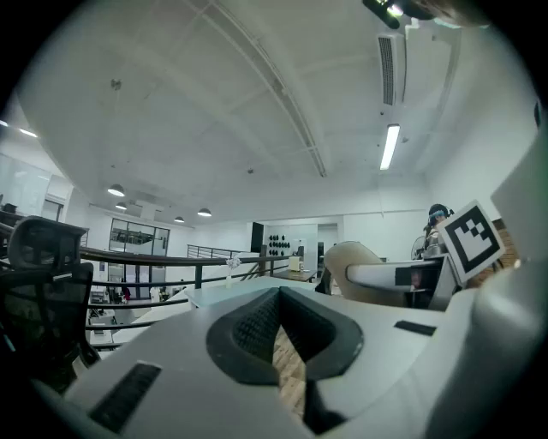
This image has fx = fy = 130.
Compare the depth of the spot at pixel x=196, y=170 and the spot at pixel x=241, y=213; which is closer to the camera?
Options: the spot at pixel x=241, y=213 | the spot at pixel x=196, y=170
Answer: the spot at pixel x=196, y=170
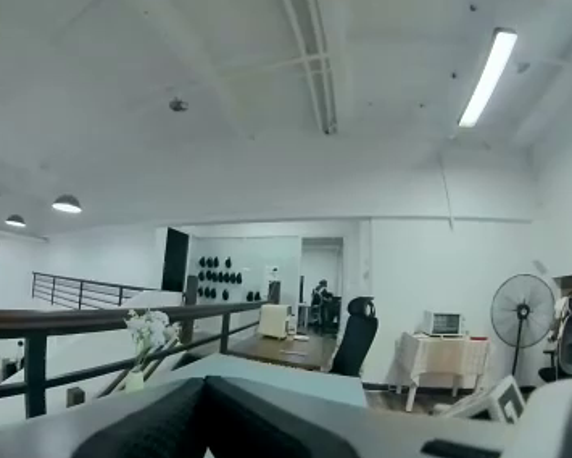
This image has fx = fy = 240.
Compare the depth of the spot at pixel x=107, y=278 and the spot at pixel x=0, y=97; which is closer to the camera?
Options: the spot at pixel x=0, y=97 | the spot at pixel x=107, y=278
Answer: the spot at pixel x=0, y=97
